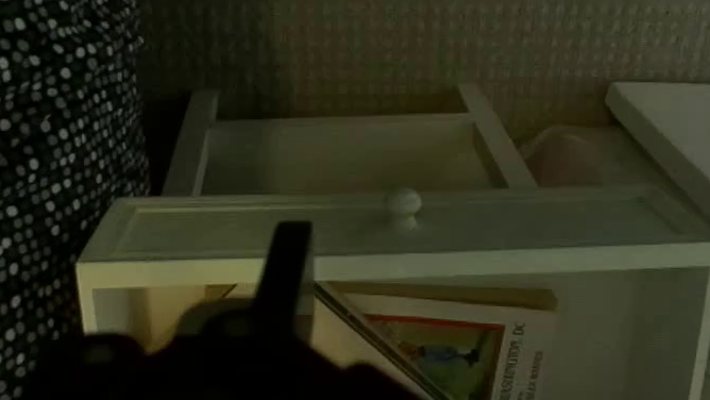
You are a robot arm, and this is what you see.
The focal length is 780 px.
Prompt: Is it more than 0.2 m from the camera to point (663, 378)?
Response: yes

